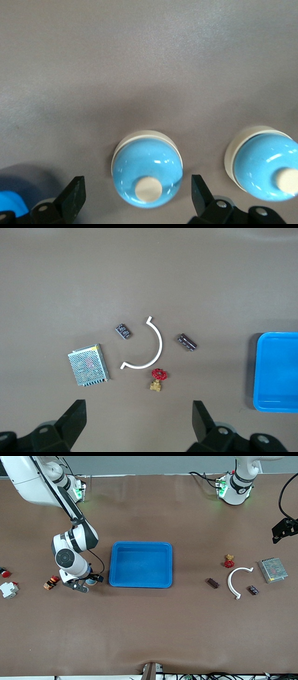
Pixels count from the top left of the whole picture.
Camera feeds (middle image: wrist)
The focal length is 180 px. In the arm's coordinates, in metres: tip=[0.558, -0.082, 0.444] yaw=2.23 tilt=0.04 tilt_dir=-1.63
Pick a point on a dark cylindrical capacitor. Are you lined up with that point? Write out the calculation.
Dark cylindrical capacitor: at (186, 341)
Where the gripper would land: (151, 351)
Error right in the picture: about 0.115 m
Error up in the picture: about 0.035 m
Picture right, in the arm's axes = (cos(yaw), sin(yaw)) = (cos(2.23), sin(2.23)) = (-0.612, 0.790)
Picture up, in the arm's axes = (-sin(yaw), cos(yaw)) = (-0.790, -0.612)
Move = error right * picture right + error up * picture up = 0.115 * (-0.612, 0.790) + 0.035 * (-0.790, -0.612) = (-0.098, 0.069) m
Target = tip + move = (0.558, -0.082) + (-0.098, 0.069) = (0.460, -0.013) m
Distance to move = sqrt((-0.098)^2 + 0.069^2) = 0.120 m
Lined up (within 0.02 m)? 0.120 >= 0.02, so no
